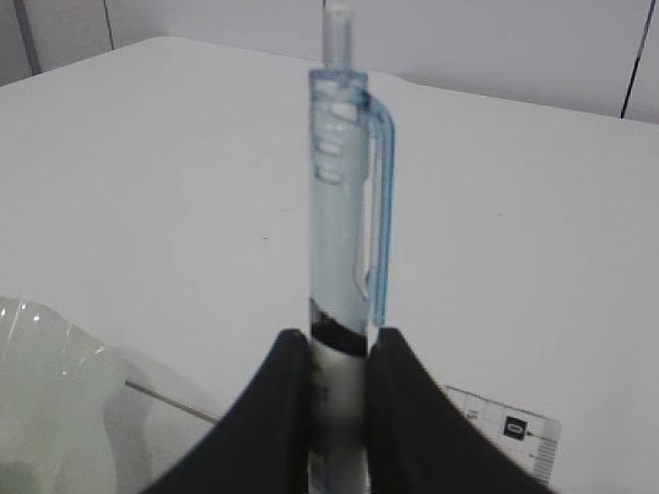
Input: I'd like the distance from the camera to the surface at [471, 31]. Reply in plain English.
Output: Close to 73.5 cm.
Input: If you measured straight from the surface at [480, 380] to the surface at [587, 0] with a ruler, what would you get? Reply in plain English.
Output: approx 50.9 cm
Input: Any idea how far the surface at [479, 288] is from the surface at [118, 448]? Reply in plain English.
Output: Somewhere around 24.6 cm.
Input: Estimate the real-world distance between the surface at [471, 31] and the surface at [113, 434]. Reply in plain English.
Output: 62.3 cm or so.
